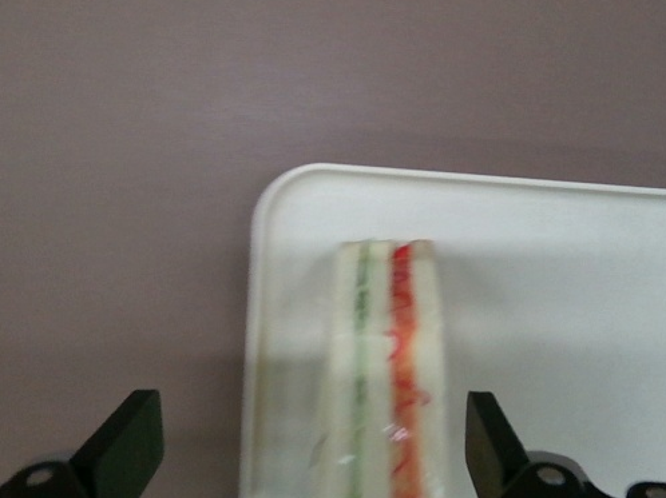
- What's the z-distance of the sandwich at (380, 401) from the camera? Measure in centimeters.
- 20.6 centimetres
- Give me the depth of the point at (318, 238). Measure in centimeters.
- 27.5 centimetres
- From where this photo was taken, how far away is the tray at (621, 321)? Measure in centimeters.
- 27.8 centimetres
- The point at (56, 378) and the sandwich at (380, 401): distance? Measure in centimeters.
- 19.3 centimetres
- Looking at this photo, what's the depth of the point at (292, 293)? Measure in centimeters.
- 28.0 centimetres
- What is the depth value of the point at (610, 493)? Measure in centimeters.
- 29.1 centimetres
- Camera distance of the point at (56, 378)? Measure in centimeters.
- 29.5 centimetres
